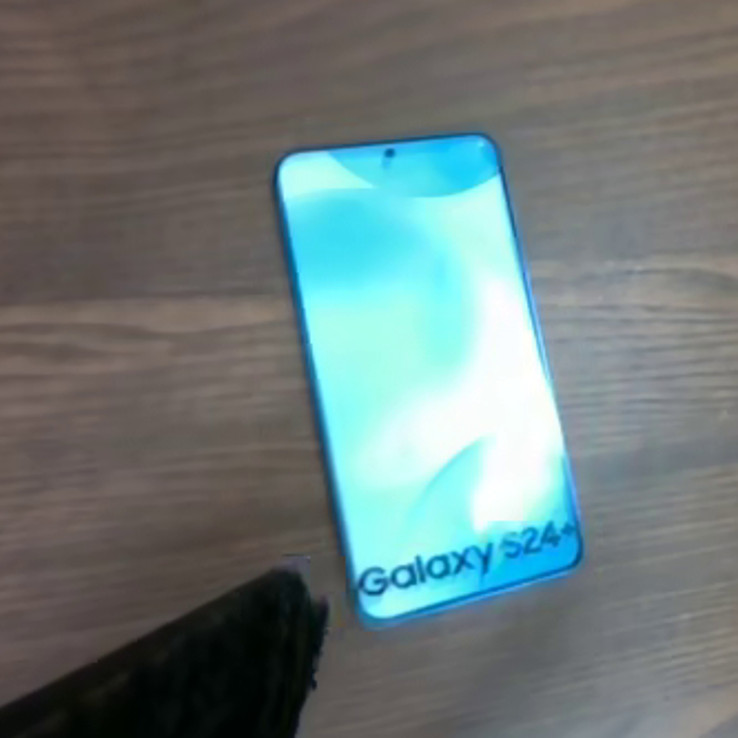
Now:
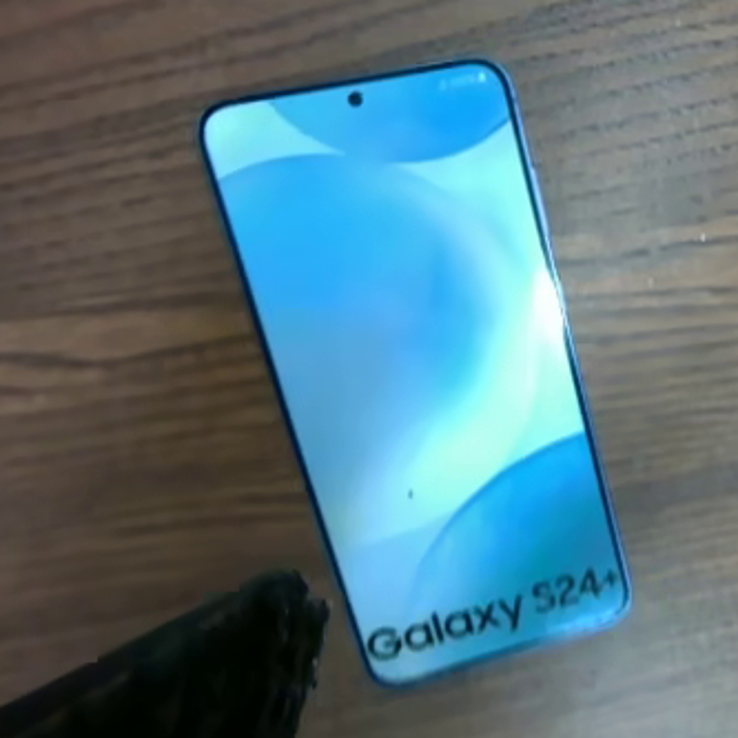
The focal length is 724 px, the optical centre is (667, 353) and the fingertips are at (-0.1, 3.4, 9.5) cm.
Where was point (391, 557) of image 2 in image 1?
[386, 505]
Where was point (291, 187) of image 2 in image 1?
[338, 210]
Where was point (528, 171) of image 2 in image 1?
[512, 214]
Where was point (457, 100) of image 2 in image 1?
[461, 159]
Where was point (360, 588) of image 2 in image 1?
[358, 530]
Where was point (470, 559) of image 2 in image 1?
[451, 510]
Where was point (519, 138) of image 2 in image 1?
[506, 189]
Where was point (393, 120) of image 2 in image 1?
[415, 170]
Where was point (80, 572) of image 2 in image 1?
[122, 511]
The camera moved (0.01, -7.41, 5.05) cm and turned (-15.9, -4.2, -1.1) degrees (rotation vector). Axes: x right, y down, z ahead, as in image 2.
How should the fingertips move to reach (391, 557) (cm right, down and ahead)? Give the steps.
In image 1: (386, 505)
Lens distortion: small
Corrected for the turn = (386, 505) rotated by (15.9, 4.2, 1.1) degrees = (449, 296)
Disparity in y = 296 − 557 = -261 px
Pixels from centre = 296 − 353 = -57 px
Depth = (focal length × move down − pixels from centre × move ahead) / disparity = (724 × (-7.41) − (-57) × 5.05) / (-261) = (-5364.84 − (-287.85)) / (-261) = -5076.99 / (-261) = 19.5 cm
Right of the camera = (x − centre x) × depth / focal length = (391 − 667) × 19.5 / 724 = -7.4 cm
Down from the camera = (y − centre y) × depth / focal length = (557 − 353) × 19.5 / 724 = 5.5 cm
Offset = (right, down, depth) − fingertips = (-7.4, 5.5, 19.5) − (-0.1, 3.4, 9.5) = (-7.3, 2.1, 10.0) cm
Would closing now pinch that exact spot? no
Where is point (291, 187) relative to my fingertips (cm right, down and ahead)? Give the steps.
In image 1: (338, 210)
Lens distortion: small
Corrected for the turn = (338, 210) rotated by (15.9, 4.2, 1.1) degrees = (376, -15)
Disparity in y = -15 − 187 = -202 px
Pixels from centre = -15 − 353 = -368 px
Depth = (focal length × move down − pixels from centre × move ahead) / disparity = (724 × (-7.41) − (-368) × 5.05) / (-202) = (-5364.84 − (-1858.4)) / (-202) = -3506.44 / (-202) = 17.4 cm
Right of the camera = (x − centre x) × depth / focal length = (291 − 667) × 17.4 / 724 = -9.0 cm
Down from the camera = (y − centre y) × depth / focal length = (187 − 353) × 17.4 / 724 = -4.0 cm
Offset = (right, down, depth) − fingertips = (-9.0, -4.0, 17.4) − (-0.1, 3.4, 9.5) = (-8.9, -7.4, 7.9) cm
Would closing now pinch that exact spot? no
